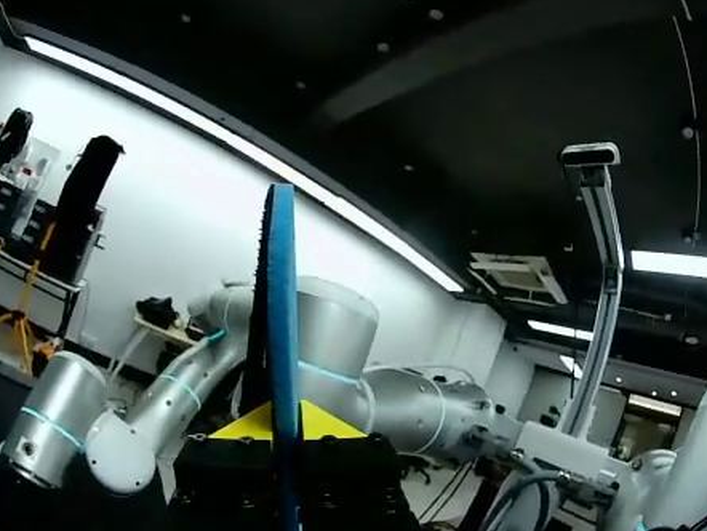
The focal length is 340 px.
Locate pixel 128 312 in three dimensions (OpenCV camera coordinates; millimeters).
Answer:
(-1998, 426, 2530)

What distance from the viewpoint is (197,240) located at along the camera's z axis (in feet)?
9.582

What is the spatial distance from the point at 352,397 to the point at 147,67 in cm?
321.8

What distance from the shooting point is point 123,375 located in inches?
97.32

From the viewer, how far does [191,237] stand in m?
2.887

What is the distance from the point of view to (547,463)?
0.430m

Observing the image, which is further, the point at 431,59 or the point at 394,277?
the point at 394,277

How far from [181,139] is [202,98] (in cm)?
50.2

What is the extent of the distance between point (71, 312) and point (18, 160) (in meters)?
1.544

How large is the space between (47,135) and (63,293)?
1.532 meters

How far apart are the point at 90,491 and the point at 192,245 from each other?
2.771 meters

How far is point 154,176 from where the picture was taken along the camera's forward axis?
2664mm

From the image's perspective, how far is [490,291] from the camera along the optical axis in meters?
4.530

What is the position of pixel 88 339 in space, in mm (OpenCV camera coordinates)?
(-2346, 678, 2301)

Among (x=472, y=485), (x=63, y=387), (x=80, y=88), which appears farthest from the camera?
(x=472, y=485)

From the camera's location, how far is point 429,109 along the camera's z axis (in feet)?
8.721

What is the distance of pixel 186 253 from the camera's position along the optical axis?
285.7 centimetres

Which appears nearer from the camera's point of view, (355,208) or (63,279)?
(63,279)

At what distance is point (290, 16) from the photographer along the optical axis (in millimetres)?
2104

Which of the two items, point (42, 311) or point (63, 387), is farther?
point (42, 311)

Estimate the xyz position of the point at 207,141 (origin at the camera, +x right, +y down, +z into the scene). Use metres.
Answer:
(-1.406, -1.254, 2.969)

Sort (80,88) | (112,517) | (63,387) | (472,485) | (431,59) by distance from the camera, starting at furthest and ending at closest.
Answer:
(472,485) → (80,88) → (431,59) → (112,517) → (63,387)

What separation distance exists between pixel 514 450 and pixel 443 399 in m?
0.151
